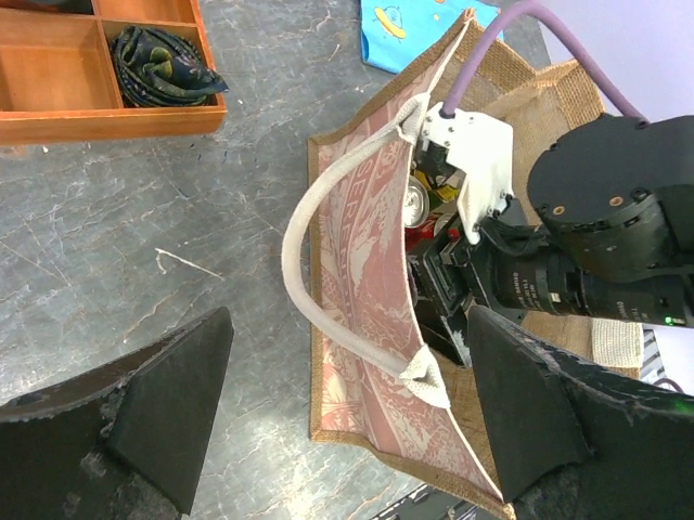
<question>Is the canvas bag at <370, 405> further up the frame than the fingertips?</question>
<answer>no</answer>
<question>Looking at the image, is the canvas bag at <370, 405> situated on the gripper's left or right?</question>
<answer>right</answer>
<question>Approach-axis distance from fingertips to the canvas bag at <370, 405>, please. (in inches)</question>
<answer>around 1.9 in</answer>
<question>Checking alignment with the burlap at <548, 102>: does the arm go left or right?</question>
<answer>right</answer>
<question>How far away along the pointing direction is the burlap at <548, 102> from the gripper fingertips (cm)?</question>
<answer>around 25.8 cm</answer>
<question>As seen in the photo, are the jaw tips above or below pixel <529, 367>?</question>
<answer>above</answer>
